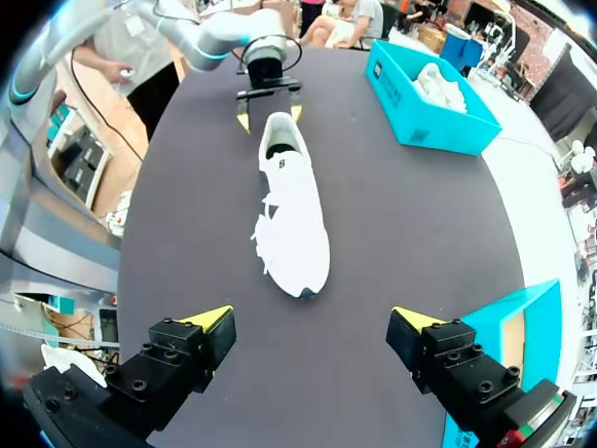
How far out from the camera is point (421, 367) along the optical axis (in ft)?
0.21

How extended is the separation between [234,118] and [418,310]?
58.2cm

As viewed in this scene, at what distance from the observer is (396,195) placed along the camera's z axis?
401 millimetres

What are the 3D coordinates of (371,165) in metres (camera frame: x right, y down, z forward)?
(0.152, -0.124, 0.427)

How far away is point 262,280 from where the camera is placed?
1.111 ft

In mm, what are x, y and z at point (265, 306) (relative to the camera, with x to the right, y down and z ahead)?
(-53, 130, 322)

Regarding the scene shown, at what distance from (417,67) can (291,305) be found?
825 millimetres

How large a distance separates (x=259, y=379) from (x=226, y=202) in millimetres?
315

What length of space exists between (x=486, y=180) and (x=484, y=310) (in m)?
0.37

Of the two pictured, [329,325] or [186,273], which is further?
[186,273]

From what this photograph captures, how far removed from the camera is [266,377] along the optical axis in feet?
0.91

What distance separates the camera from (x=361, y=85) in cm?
55.2

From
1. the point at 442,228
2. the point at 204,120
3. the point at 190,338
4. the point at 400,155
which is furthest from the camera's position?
the point at 204,120

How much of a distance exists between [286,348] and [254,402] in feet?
0.38

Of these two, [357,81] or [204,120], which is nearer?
[204,120]

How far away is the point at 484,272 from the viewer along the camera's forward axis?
0.34 m

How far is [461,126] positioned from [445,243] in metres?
0.29

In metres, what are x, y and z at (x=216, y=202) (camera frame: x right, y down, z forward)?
(-0.157, -0.041, 0.391)

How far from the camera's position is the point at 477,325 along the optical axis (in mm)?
222

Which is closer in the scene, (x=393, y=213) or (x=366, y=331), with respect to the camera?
(x=366, y=331)

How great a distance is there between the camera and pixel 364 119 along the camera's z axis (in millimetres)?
484

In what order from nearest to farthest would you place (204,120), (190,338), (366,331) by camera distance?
(190,338)
(366,331)
(204,120)

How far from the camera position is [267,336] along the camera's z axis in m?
0.30
